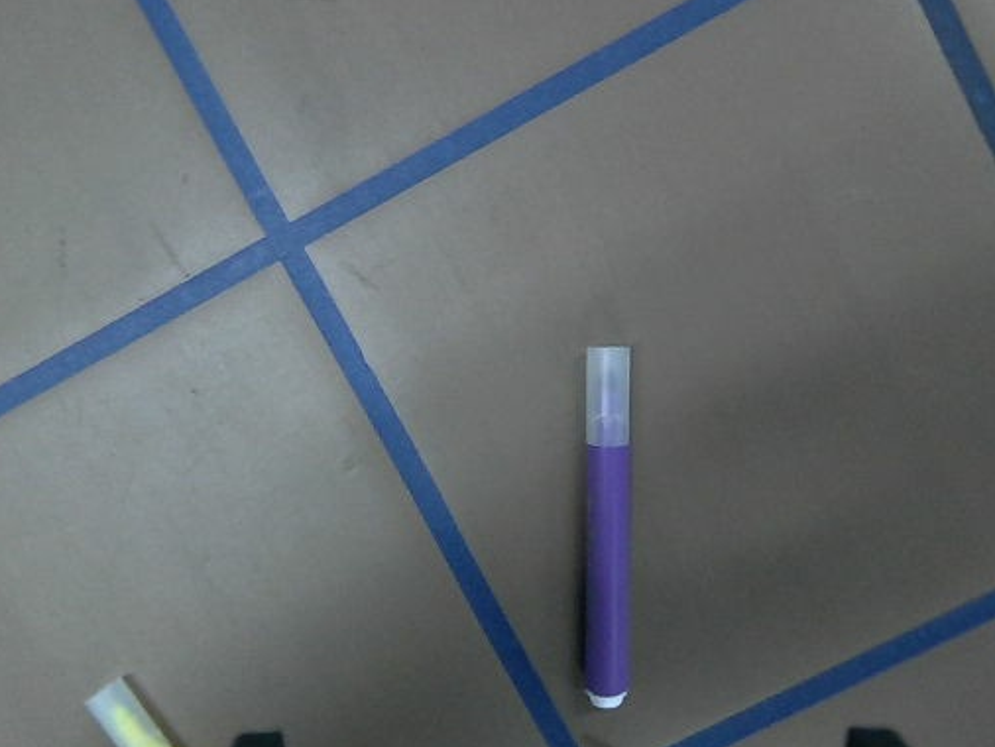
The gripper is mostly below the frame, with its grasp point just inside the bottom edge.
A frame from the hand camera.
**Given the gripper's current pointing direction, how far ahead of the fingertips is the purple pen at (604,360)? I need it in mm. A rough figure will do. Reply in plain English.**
It's 149 millimetres.

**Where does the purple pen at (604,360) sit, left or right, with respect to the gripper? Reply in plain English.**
From what I can see, right.

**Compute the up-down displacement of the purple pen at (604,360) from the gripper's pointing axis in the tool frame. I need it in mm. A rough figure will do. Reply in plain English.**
About 60 millimetres up.

